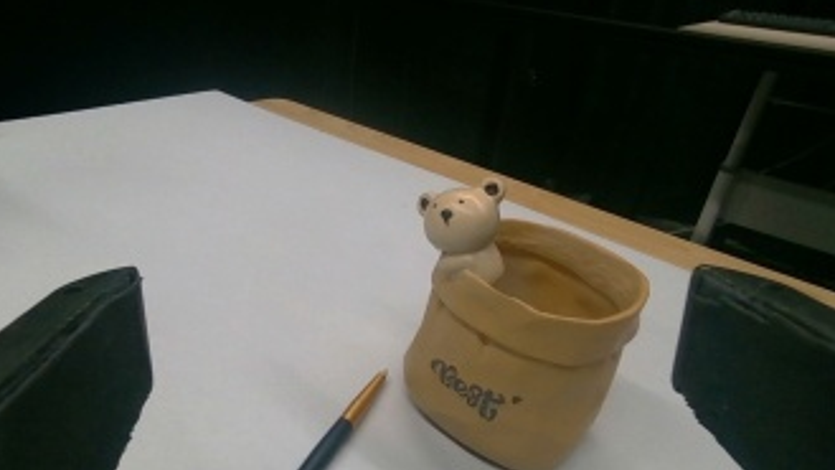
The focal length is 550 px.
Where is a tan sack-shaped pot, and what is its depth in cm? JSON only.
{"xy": [524, 351], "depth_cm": 19.1}
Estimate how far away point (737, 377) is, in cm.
7.5
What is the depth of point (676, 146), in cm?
186.8
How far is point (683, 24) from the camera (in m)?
1.652
